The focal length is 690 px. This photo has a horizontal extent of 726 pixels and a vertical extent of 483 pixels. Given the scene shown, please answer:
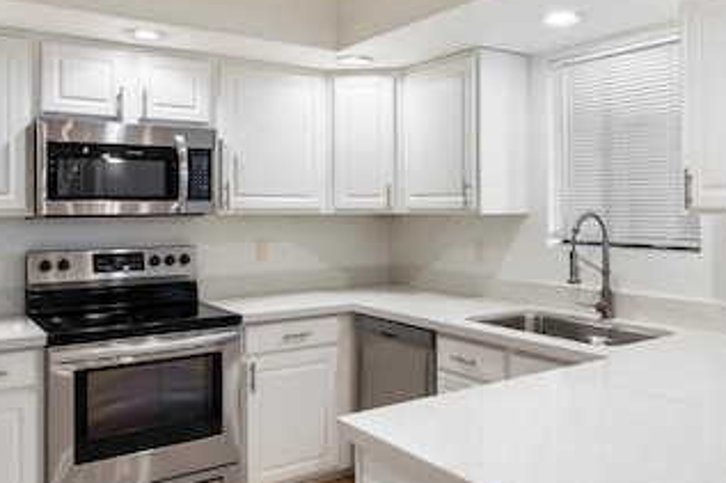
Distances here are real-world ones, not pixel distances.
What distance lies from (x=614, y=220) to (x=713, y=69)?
1021mm

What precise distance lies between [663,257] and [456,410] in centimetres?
150

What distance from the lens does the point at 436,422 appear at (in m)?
1.54

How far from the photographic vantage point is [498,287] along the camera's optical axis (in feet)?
11.5

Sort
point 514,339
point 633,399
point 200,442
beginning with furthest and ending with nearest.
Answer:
point 200,442 > point 514,339 > point 633,399

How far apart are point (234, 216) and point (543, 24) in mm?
1892

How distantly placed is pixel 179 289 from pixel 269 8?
144 cm

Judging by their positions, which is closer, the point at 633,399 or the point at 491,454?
the point at 491,454

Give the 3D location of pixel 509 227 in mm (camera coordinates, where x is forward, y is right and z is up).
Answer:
(3447, 749, 72)

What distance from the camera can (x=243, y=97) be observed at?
343cm

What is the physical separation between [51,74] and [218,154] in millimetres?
767

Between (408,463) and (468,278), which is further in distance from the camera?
(468,278)

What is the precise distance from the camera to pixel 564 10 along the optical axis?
2.51m

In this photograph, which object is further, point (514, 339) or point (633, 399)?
point (514, 339)

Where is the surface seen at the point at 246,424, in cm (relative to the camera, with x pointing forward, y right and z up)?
(320, -50, -81)

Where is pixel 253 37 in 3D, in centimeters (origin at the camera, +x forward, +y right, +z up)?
(306, -47, 90)

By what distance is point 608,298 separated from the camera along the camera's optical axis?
9.32 ft

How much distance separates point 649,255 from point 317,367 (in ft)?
5.29

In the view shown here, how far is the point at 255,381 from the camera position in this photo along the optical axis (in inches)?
127

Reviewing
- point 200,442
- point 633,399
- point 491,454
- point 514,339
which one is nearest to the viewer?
point 491,454

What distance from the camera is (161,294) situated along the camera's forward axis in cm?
350

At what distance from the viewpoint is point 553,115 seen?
3.25m

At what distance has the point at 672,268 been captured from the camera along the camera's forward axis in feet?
8.73
